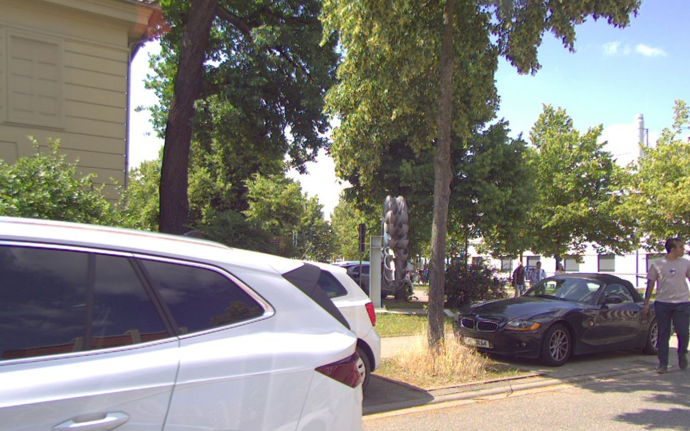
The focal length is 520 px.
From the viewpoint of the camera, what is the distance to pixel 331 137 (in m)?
7.75

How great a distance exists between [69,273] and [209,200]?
33.8 m

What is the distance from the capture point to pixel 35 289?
5.80 ft

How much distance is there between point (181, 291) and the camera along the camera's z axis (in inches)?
81.3

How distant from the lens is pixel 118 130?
13414 mm

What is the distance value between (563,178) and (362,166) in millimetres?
21020

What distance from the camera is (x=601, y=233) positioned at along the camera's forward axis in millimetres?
27144

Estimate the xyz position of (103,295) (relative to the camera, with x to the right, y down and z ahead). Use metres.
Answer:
(-0.90, 0.29, 1.87)

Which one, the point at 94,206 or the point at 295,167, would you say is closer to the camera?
the point at 94,206

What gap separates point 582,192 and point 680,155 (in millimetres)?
4357

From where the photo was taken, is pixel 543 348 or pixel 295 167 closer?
pixel 543 348

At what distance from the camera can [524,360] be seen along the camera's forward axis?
765cm

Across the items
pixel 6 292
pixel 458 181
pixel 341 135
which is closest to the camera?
pixel 6 292

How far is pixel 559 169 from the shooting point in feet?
86.1

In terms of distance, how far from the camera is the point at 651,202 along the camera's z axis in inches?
992

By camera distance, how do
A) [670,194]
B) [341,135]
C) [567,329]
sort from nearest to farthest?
[341,135] < [567,329] < [670,194]

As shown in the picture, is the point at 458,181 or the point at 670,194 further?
the point at 670,194

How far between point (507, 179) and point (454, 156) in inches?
96.5

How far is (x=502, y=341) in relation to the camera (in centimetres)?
762

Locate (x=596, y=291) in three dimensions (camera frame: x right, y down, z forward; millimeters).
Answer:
(3939, 1175, 8438)

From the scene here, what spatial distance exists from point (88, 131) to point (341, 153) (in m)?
8.64

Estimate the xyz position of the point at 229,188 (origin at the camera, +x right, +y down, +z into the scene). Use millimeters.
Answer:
(-7554, -1707, 33633)

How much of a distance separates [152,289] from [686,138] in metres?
25.7
